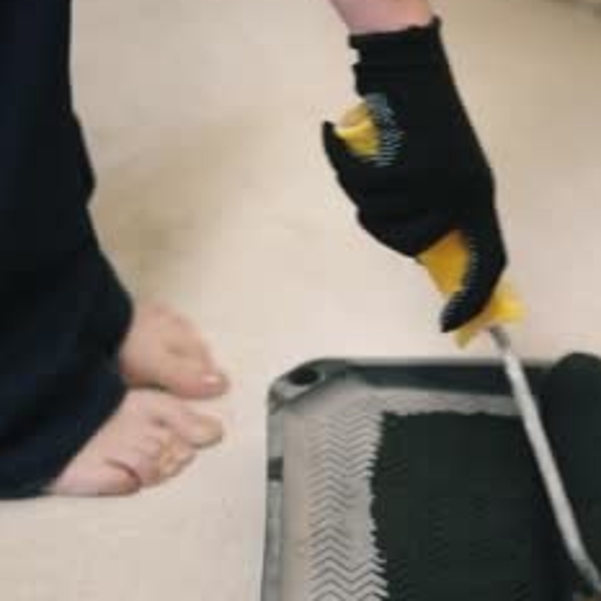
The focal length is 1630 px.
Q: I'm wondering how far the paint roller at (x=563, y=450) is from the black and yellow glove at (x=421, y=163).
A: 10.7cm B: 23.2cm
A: B
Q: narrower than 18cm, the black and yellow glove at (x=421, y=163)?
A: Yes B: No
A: A
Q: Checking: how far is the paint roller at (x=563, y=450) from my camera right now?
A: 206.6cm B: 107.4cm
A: B
